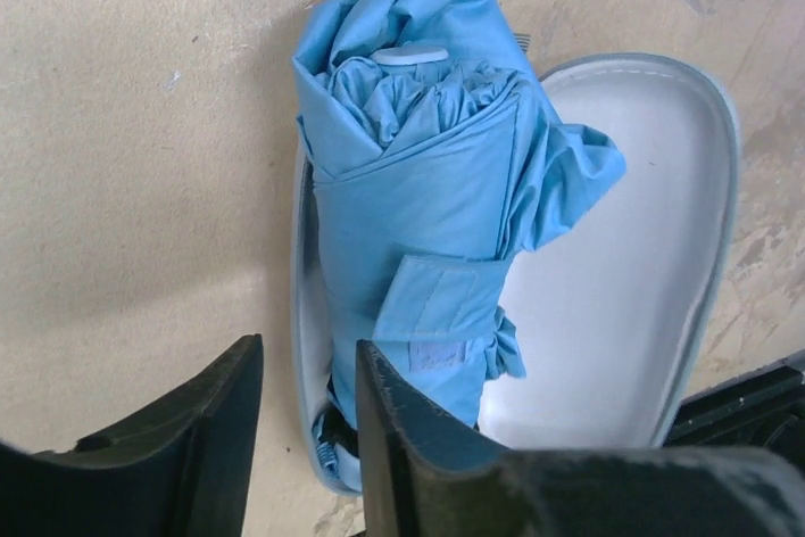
sideways alignment to the case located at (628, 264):
0.166 m right
required lateral move for the umbrella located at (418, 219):
right
